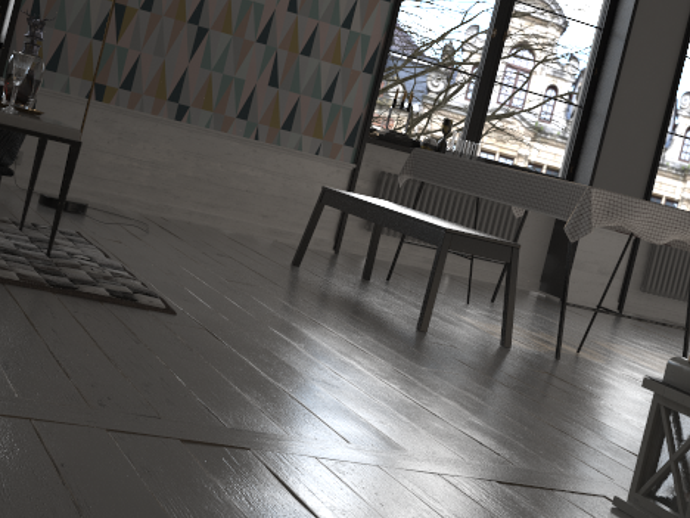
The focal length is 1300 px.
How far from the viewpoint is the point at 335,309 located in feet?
18.6

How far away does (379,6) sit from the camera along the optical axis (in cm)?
843

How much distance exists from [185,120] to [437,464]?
524cm

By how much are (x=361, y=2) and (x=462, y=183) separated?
2066mm

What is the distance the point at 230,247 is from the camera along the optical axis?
726cm

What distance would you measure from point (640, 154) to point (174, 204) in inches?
136

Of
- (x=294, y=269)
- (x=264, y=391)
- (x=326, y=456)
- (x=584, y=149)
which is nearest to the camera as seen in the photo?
(x=326, y=456)

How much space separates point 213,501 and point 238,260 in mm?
4250

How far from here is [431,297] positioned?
18.5ft

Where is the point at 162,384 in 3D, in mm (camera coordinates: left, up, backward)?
(453, -310, -3334)

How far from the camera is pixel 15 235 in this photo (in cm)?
540

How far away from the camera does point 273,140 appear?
27.3ft

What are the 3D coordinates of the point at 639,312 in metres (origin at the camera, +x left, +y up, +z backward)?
(-2.25, -0.41, -9.91)

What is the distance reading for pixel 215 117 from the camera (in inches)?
321

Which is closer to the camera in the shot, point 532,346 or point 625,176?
point 532,346

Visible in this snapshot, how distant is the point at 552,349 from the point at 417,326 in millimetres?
876

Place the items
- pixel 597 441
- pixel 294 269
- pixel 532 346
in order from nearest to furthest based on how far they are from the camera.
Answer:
pixel 597 441 → pixel 532 346 → pixel 294 269

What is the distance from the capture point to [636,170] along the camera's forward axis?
9374 millimetres

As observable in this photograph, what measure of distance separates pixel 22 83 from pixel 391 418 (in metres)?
2.51

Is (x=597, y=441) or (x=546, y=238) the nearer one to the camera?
(x=597, y=441)

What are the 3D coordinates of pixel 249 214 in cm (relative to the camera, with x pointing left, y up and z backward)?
(60, 28, -834)

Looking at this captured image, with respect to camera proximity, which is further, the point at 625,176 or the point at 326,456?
the point at 625,176

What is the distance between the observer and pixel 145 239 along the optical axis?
657cm
